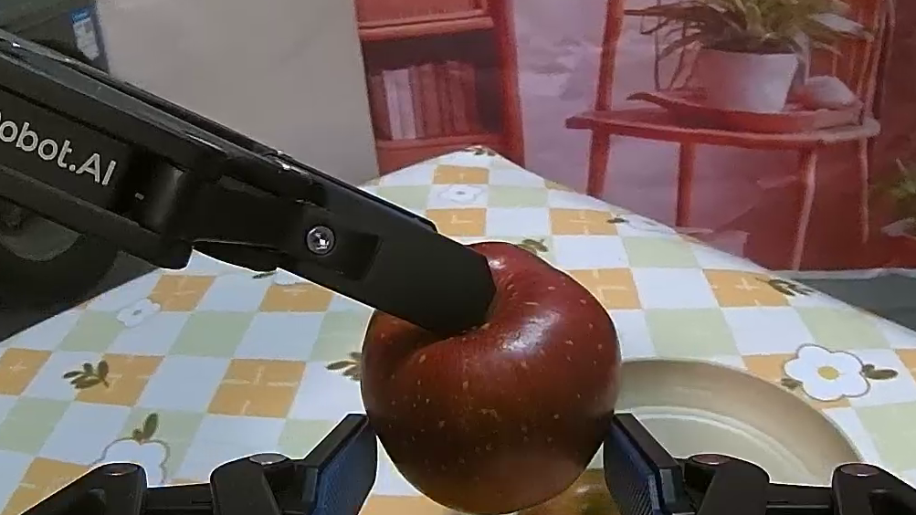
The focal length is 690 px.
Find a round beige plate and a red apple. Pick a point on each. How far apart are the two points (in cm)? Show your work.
Round beige plate: pixel (691, 404), depth ≈ 34.8 cm
Red apple: pixel (488, 417), depth ≈ 12.4 cm
Offset in the image plane ≈ 11.7 cm
Depth offset = 34.8 - 12.4 = 22.4 cm
Distance = sqrt(offset in the image plane^2 + depth offset^2) = sqrt(11.7^2 + 22.4^2) = 25.3 cm
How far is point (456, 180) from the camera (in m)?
0.670
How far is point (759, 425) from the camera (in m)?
0.328
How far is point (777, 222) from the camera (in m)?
0.955
